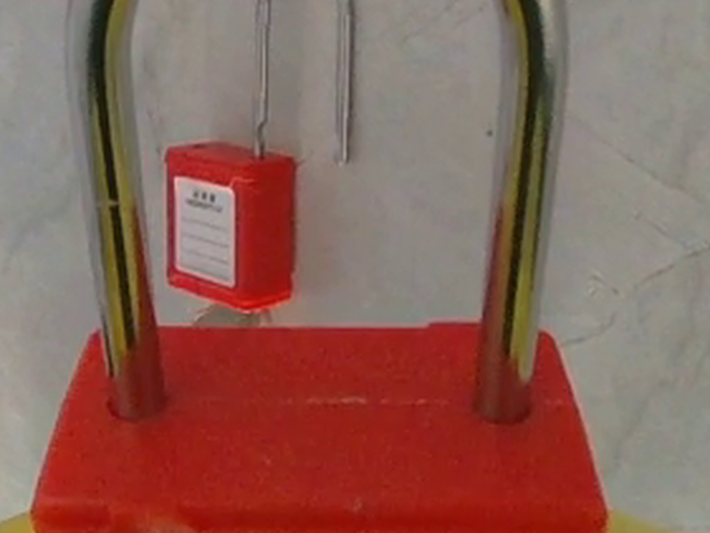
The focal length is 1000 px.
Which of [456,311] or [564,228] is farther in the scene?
[456,311]

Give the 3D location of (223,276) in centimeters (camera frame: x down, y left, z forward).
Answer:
(0.3, 4.0, 29.7)

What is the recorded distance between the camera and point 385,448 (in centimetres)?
7.4

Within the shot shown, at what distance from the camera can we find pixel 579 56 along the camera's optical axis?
22.9 cm

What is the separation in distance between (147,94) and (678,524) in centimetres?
21.3

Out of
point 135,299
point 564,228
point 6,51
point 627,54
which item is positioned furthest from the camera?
point 6,51

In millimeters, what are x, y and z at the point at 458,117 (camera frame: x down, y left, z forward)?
(-39, -26, 255)

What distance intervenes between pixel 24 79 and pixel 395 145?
0.625ft

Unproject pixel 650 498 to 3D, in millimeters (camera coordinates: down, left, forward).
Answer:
(54, -69, 243)

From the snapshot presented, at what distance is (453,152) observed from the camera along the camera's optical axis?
258 mm

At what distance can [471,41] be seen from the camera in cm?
24.7

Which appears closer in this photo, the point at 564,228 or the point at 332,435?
the point at 332,435

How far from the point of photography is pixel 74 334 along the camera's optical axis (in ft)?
1.31

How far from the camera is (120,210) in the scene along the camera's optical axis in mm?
67

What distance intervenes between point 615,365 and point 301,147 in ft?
0.36

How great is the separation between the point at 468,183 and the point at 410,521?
194 mm

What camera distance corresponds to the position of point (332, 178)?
288 mm

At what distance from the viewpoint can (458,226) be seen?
263 mm

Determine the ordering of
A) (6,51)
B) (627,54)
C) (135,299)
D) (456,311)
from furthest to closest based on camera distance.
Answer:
(6,51), (456,311), (627,54), (135,299)

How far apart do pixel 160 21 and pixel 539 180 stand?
0.914 ft

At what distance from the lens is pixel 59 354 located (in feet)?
1.35

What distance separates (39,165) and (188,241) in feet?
0.39

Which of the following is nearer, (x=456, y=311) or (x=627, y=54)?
(x=627, y=54)
